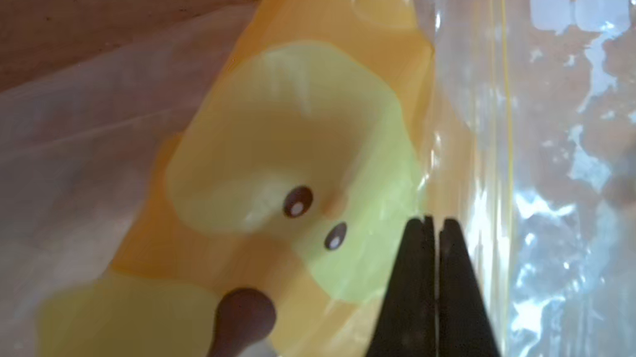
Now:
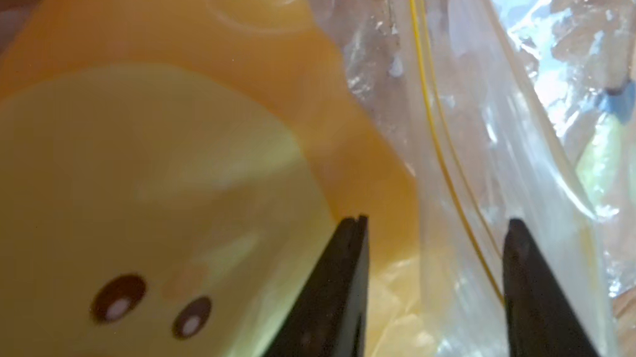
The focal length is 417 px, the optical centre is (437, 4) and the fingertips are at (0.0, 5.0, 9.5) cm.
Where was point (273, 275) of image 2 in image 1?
[380, 221]
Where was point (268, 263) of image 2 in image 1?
[379, 209]
